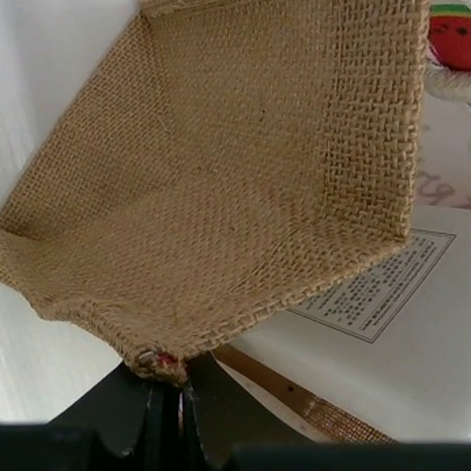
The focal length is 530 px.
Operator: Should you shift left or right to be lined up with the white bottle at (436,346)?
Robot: right
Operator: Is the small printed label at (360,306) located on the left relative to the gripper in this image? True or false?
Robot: false
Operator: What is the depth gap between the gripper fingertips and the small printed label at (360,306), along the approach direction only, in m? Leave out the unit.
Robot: 0.02
